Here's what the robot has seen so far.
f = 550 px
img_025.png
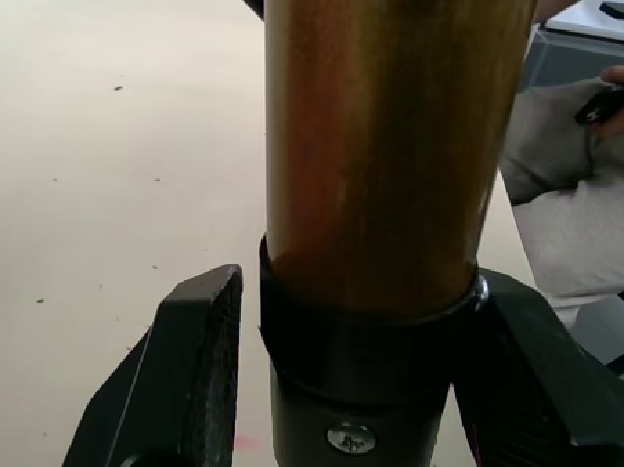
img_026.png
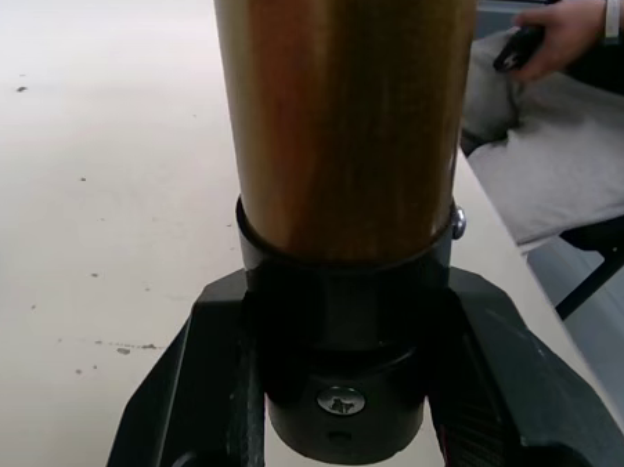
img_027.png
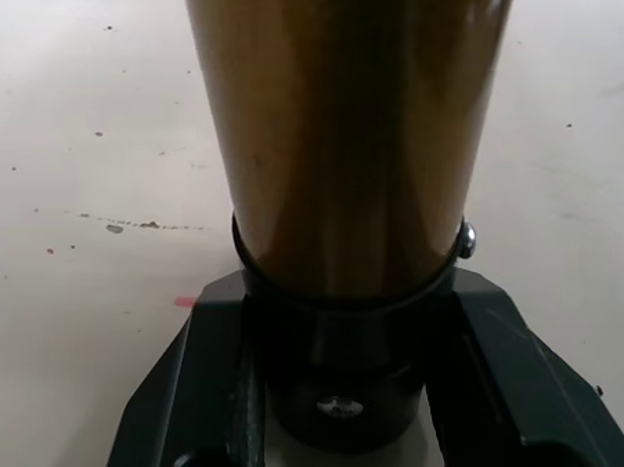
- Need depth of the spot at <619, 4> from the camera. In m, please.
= 0.207
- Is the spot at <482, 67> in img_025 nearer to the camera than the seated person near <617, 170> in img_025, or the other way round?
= spot at <482, 67> in img_025
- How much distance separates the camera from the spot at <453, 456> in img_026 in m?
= 0.077
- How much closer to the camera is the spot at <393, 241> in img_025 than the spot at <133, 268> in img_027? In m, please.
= 0.048
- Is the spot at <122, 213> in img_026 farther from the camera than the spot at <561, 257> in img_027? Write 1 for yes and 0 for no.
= 1
